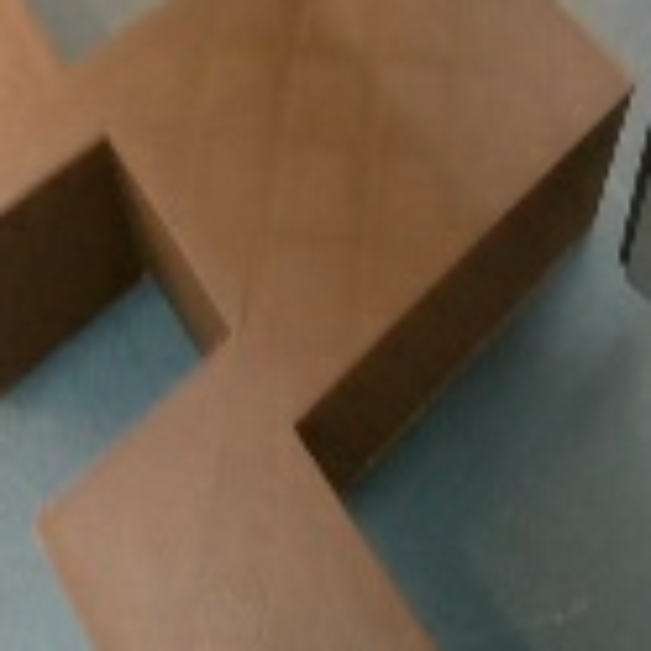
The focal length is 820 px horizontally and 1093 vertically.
Operator: What is the distance between the camera and the surface at (511,296)?
Robot: 14 cm.
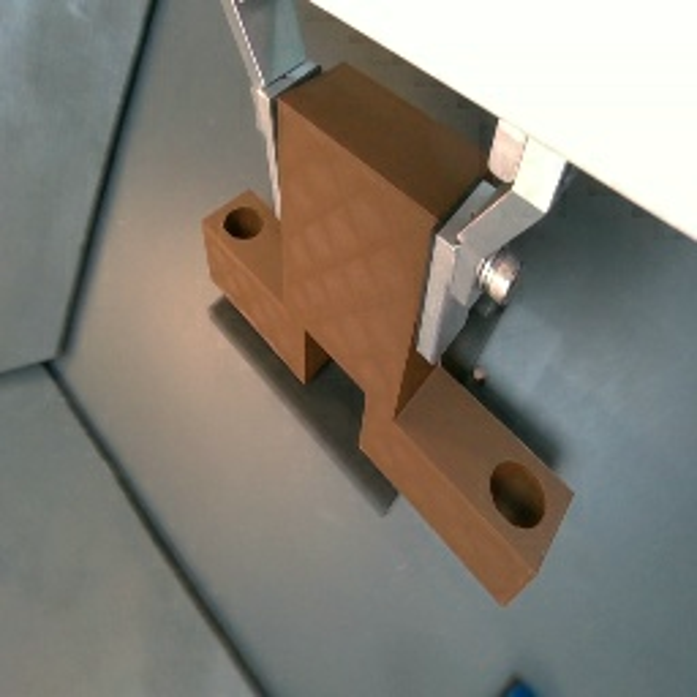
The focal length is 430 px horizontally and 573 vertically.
Operator: What is the distance between the camera and the surface at (428,551)?
Robot: 22 cm.
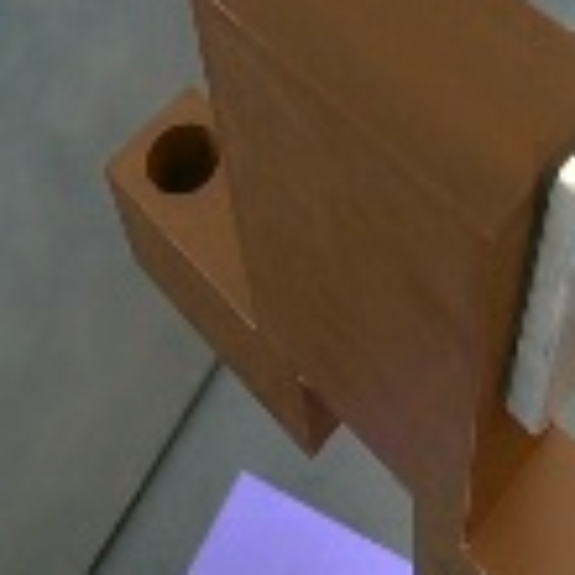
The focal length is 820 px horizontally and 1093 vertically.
Operator: What is the distance between the camera and the surface at (148,520)?
Robot: 48 cm.
